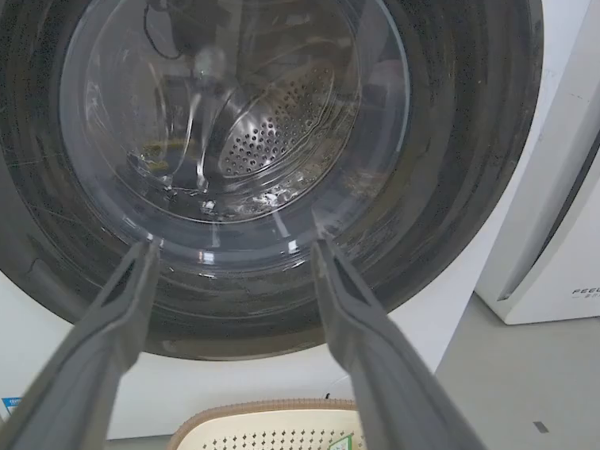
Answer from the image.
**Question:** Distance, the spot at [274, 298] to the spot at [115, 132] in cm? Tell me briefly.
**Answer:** Close to 23.5 cm.

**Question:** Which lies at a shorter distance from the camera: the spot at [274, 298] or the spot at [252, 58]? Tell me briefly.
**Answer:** The spot at [252, 58] is closer.

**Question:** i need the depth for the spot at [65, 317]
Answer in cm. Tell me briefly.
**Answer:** The depth is 35.0 cm.

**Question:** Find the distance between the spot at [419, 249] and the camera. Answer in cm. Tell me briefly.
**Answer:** It's roughly 41.1 cm from the lens.

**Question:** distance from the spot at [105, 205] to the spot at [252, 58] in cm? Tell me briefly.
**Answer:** They're about 19.7 cm apart.

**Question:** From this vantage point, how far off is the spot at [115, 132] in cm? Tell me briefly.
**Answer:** Looks like 33.4 cm.

